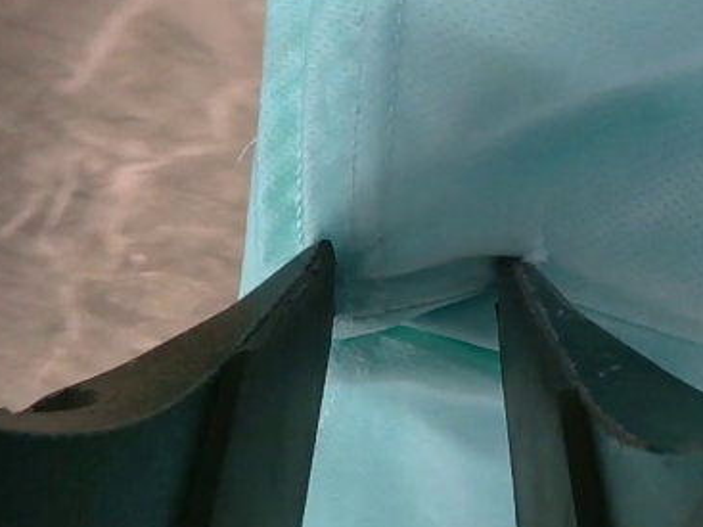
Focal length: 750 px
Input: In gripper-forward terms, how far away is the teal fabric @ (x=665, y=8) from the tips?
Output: 0.017 metres
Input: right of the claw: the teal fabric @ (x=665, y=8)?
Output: Yes
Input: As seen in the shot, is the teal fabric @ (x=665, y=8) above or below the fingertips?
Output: Above
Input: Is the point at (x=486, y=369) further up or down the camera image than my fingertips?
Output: Down
